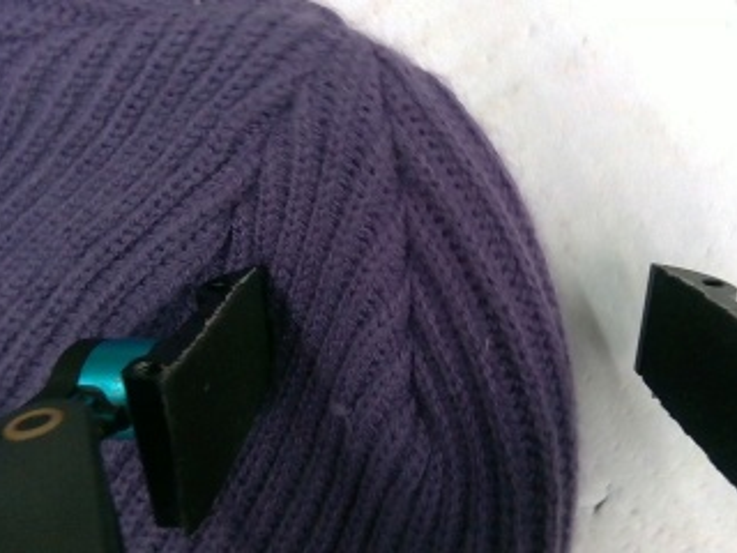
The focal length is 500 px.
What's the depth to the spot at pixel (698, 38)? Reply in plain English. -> Looks like 10.3cm.
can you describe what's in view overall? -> a ribbed knit item in purple, possibly a beanie or some other piece of clothing, fills most of the left and middle of the view. it's lying on a white, slightly marked surface. two dark gripper fingers come in from the sides, and there's a shiny teal part by the left one.
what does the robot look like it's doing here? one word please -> grasping
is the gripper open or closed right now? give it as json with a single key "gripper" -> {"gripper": "open"}
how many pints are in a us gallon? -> there are 8 pints in a us gallon.
